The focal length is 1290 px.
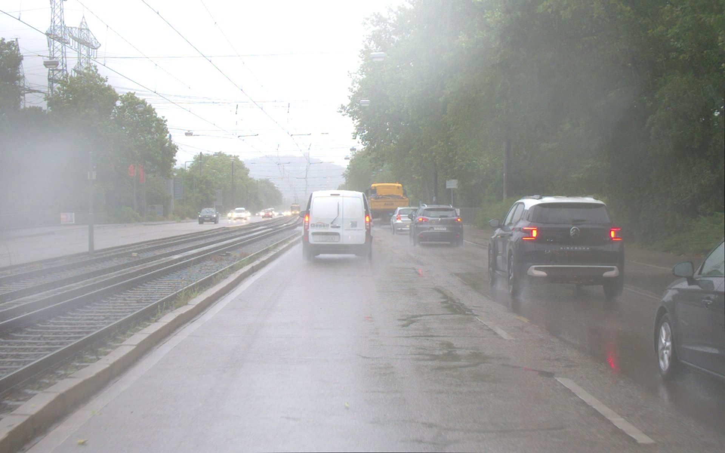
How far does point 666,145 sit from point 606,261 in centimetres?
1753

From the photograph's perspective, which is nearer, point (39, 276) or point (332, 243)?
point (39, 276)

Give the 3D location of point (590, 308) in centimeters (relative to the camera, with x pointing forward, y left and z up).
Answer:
(1792, -320, -119)

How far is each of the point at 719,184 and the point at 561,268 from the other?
48.2 ft

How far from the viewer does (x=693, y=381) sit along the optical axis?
10.3 meters

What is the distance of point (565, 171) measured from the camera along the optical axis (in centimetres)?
5834

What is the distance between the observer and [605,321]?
19466 mm

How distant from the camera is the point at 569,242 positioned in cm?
1942

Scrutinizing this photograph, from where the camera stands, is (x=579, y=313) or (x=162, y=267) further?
(x=162, y=267)

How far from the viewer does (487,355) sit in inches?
499

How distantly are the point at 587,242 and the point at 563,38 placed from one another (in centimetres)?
2255

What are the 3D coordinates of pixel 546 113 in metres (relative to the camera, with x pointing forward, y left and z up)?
(38.19, -5.50, 3.19)

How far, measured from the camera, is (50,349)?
14639 millimetres

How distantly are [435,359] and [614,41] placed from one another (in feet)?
92.2

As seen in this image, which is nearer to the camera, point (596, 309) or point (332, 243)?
point (596, 309)

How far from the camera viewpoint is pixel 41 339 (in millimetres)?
16052

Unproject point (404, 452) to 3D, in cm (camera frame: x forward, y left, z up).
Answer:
(762, -26, -135)

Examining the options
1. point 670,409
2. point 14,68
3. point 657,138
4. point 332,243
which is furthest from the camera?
point 14,68

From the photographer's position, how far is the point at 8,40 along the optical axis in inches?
3044

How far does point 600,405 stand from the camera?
962 centimetres

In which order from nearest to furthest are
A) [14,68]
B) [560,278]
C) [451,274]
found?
[560,278]
[451,274]
[14,68]

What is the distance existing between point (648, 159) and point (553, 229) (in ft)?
65.2

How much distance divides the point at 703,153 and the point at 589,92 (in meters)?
4.94
